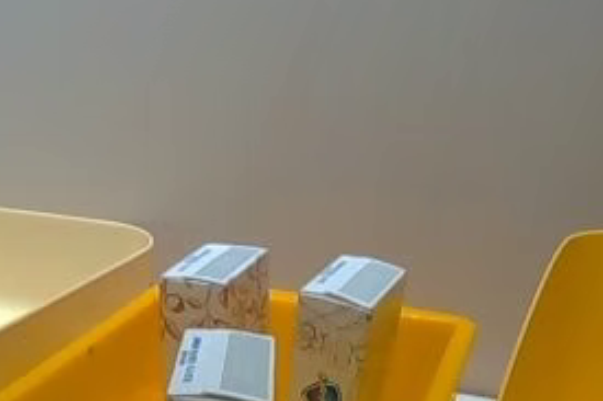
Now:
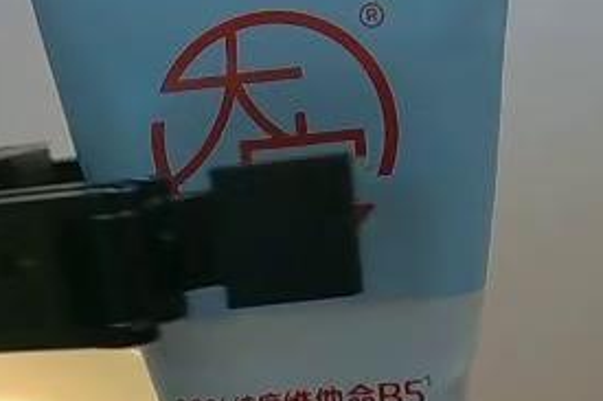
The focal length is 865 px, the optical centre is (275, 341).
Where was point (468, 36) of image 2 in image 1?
moved
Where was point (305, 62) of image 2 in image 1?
moved
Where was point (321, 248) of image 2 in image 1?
moved
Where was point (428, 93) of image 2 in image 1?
moved
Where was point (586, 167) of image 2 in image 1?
out of view
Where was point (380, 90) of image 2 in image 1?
moved
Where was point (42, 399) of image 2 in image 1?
out of view
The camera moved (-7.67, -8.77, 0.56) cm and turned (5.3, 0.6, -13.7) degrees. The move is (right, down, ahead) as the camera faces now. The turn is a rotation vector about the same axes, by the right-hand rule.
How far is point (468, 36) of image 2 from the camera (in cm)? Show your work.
Match in image 1: it moved, so can't triangulate
Depth ≈ 12.6 cm
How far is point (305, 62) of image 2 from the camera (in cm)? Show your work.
Match in image 1: it moved, so can't triangulate
Depth ≈ 12.6 cm
